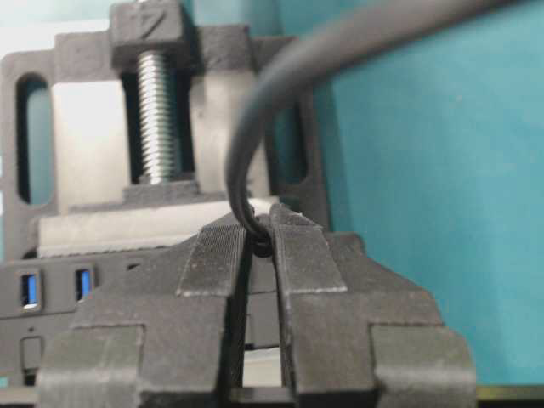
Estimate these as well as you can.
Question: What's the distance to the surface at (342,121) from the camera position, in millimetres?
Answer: 311 millimetres

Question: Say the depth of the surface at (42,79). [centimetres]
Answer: 29.5 centimetres

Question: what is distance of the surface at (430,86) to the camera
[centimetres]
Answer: 32.1 centimetres

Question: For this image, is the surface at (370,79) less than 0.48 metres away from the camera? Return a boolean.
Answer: true

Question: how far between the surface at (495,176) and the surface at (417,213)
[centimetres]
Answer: 5.3 centimetres

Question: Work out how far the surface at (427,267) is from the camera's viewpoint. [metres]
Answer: 0.303 metres

